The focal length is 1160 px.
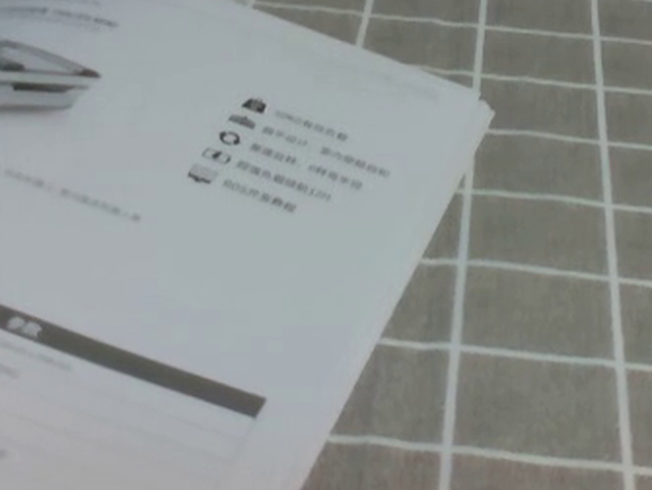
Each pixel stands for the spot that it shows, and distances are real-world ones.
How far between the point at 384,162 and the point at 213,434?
0.14 meters

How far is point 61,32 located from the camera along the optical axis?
0.45 meters

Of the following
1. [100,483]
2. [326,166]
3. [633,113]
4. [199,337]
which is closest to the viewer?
[100,483]

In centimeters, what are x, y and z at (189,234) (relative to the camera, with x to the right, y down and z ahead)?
(-4.2, -0.3, 36.8)

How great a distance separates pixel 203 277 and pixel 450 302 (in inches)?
2.95

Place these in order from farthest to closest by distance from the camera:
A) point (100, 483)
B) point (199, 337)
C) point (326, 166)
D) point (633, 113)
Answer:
point (633, 113) > point (326, 166) > point (199, 337) > point (100, 483)

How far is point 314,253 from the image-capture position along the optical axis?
14.44 inches

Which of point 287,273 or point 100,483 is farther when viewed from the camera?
point 287,273

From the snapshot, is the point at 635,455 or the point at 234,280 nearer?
the point at 635,455

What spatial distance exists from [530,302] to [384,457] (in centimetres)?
8.0

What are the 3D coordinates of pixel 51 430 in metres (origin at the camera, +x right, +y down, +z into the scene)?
(-0.069, 0.047, 0.304)

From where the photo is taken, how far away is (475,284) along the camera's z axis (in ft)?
1.18

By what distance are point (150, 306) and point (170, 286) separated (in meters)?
0.01

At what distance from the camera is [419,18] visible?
49.8 cm

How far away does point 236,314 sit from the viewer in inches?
13.49

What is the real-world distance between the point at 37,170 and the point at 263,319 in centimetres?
9.5

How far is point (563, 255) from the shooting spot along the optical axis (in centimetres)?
37.4

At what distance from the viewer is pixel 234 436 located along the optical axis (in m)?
0.31

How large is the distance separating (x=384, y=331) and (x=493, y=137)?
0.12m

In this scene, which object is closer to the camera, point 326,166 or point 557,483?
point 557,483

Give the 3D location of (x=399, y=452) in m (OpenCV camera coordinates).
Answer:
(0.019, 0.055, 0.306)

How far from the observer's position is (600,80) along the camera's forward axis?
1.519 feet

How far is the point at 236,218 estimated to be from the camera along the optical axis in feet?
1.24
